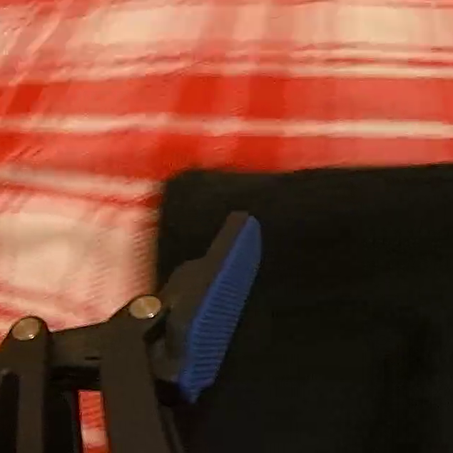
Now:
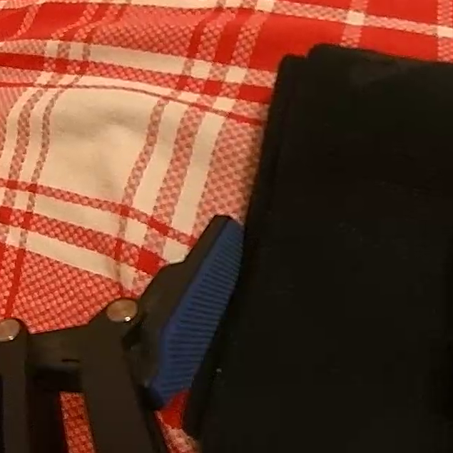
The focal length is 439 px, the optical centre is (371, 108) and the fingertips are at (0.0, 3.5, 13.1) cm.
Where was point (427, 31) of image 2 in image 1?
[294, 128]
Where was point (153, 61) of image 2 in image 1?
[78, 181]
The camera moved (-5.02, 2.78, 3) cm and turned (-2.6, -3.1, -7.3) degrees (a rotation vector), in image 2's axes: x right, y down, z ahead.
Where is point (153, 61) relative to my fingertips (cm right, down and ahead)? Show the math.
Match in image 1: (78, 181)
Lens distortion: too large to triangulate
Depth by eye ≈ 15.1 cm
Right of the camera ≈ -8.3 cm
Down from the camera ≈ -1.8 cm
From the fingertips = (right, down, depth) - fingertips = (-8.3, -1.8, 15.1) - (0.0, 3.5, 13.1) = (-8.3, -5.3, 2.0) cm
If I closed now, would that point be between the fingertips? no
